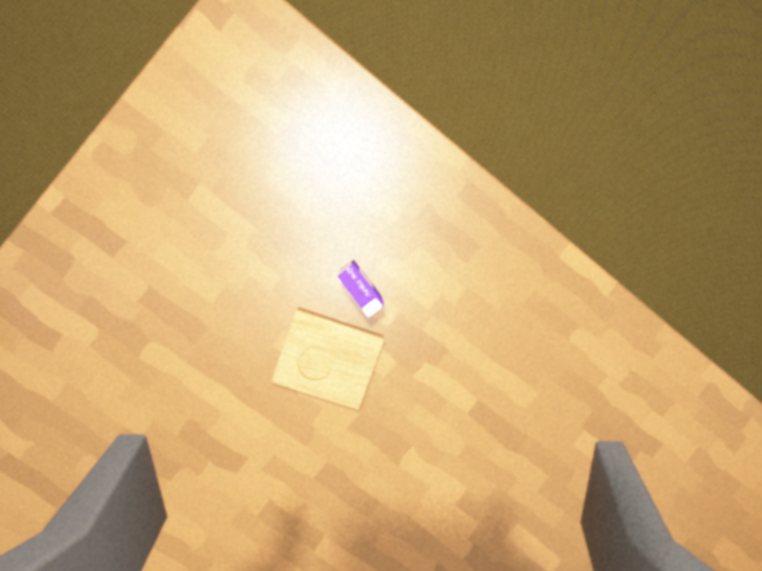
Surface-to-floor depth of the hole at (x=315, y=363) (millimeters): 5
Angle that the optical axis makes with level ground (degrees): 83
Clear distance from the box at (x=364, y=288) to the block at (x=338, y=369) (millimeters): 20
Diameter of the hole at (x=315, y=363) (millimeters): 29
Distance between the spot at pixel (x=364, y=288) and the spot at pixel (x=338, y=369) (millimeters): 87
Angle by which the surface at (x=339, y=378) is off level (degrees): 1
